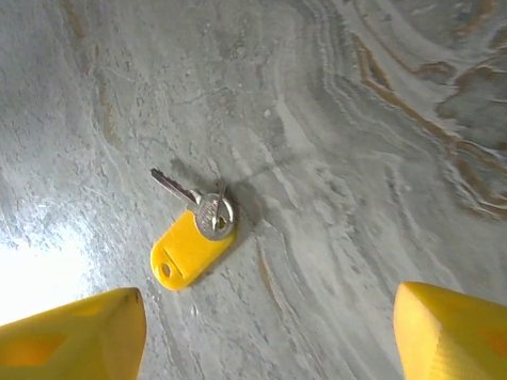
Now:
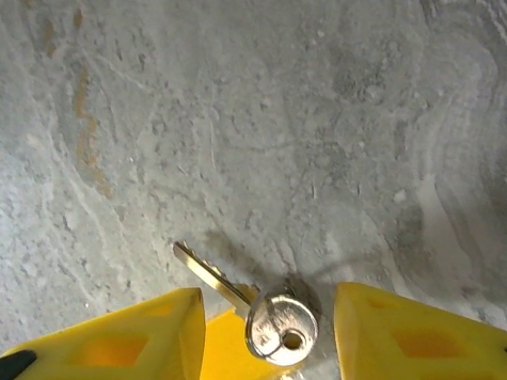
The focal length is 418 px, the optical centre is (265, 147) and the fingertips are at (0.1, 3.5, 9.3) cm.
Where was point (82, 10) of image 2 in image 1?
[98, 44]
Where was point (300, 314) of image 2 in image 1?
[223, 204]
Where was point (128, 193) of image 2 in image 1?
[130, 145]
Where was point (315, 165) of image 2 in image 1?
[218, 104]
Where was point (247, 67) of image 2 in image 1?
[176, 54]
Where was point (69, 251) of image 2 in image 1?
[105, 189]
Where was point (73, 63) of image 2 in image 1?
[97, 75]
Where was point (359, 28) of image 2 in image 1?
[226, 16]
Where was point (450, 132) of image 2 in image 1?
[286, 65]
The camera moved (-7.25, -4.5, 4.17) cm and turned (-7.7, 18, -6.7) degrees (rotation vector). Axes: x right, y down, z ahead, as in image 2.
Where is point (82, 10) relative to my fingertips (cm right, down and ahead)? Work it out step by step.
In image 1: (98, 44)
Lens distortion: small
Corrected for the turn = (98, 44) rotated by (7.7, -18, 6.7) degrees = (-76, -81)
Parallax in x = -76 - 82 = -158 px
Pixels from centre = -76 - 265 = -341 px
Depth = (focal length · move right - pixels from centre · move ahead) / parallax = (418 · (-7.25) - (-341) · 4.17) / (-158) = (-3030.5 - (-1421.97)) / (-158) = -1608.53 / (-158) = 10.2 cm
Right of the camera = (x - centre x) · depth / focal length = (82 - 265) · 10.2 / 418 = -4.5 cm
Down from the camera = (y - centre y) · depth / focal length = (10 - 147) · 10.2 / 418 = -3.3 cm
From the fingertips = (right, down, depth) - fingertips = (-4.5, -3.3, 10.2) - (0.1, 3.5, 9.3) = (-4.6, -6.8, 0.9) cm
Between the fingers? no
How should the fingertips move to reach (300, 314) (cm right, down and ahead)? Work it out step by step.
In image 1: (223, 204)
Lens distortion: small
Corrected for the turn = (223, 204) rotated by (7.7, -18, 6.7) degrees = (79, 136)
Parallax in x = 79 - 300 = -221 px
Pixels from centre = 79 - 265 = -186 px
Depth = (focal length · move right - pixels from centre · move ahead) / parallax = (418 · (-7.25) - (-186) · 4.17) / (-221) = (-3030.5 - (-775.62)) / (-221) = -2254.88 / (-221) = 10.2 cm
Right of the camera = (x - centre x) · depth / focal length = (300 - 265) · 10.2 / 418 = 0.9 cm
Down from the camera = (y - centre y) · depth / focal length = (314 - 147) · 10.2 / 418 = 4.1 cm
From the fingertips = (right, down, depth) - fingertips = (0.9, 4.1, 10.2) - (0.1, 3.5, 9.3) = (0.8, 0.6, 0.9) cm
Between the fingers? maybe
